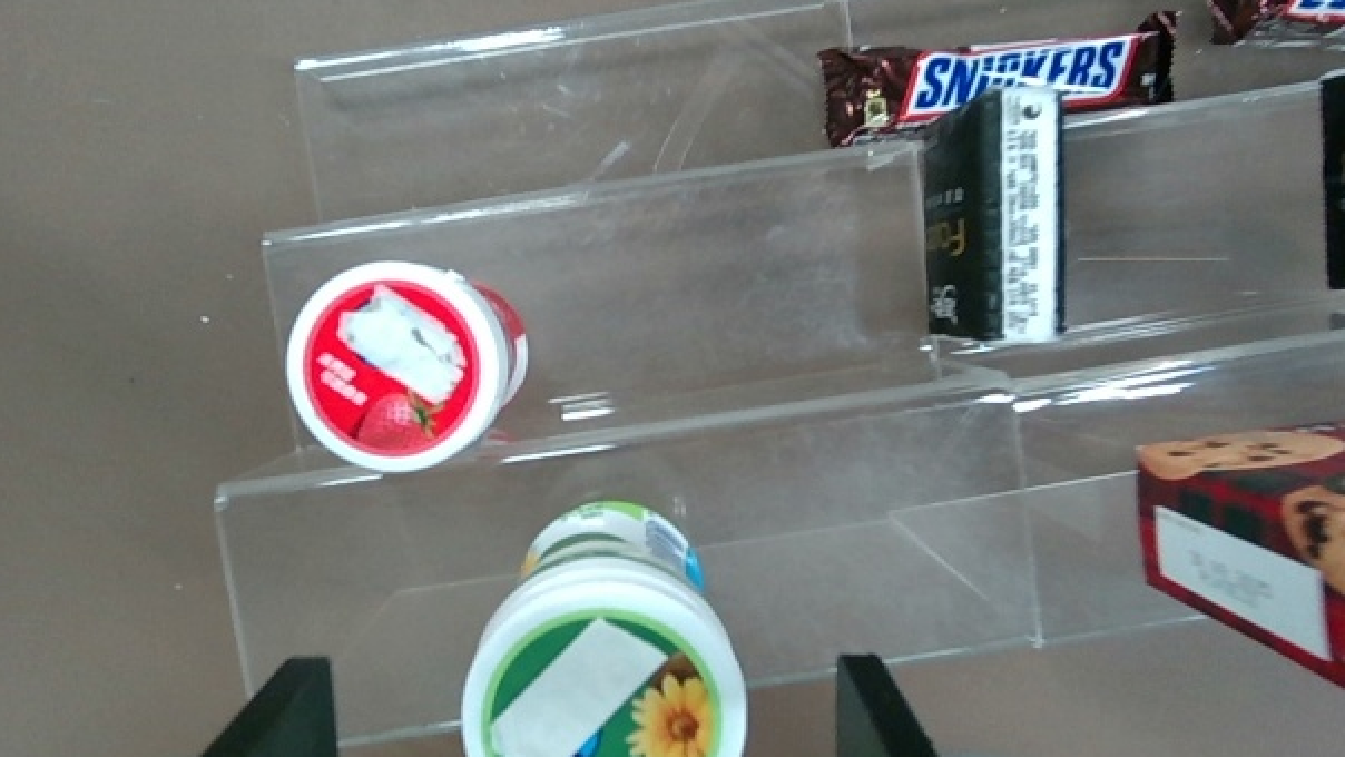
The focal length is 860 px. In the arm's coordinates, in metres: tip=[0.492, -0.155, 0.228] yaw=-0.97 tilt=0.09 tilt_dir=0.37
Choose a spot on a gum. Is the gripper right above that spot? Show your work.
Gum: pixel (604, 706)
Spot straight below the gripper: (590, 656)
Error right in the picture ≈ 0.003 m
Error up in the picture ≈ -0.009 m
Picture right, in the arm's axes = (cos(yaw), sin(yaw)) = (cos(-0.97), sin(-0.97)) = (0.565, -0.825)
Picture up, in the arm's axes = (-sin(yaw), cos(yaw)) = (0.825, 0.565)
Move = error right · picture right + error up · picture up = 0.003 · (0.565, -0.825) + (-0.009) · (0.825, 0.565) = (-0.006, -0.008) m
Target = tip + move = (0.492, -0.155) + (-0.006, -0.008) = (0.486, -0.163) m
Length of the move = √((-0.006)² + (-0.008)²) = 0.010 m
Lined up (within 0.02 m)? 0.010 < 0.02, so yes
